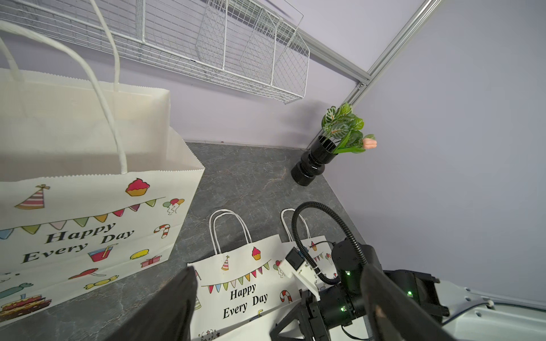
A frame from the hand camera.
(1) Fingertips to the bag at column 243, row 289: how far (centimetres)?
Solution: 37.0 centimetres
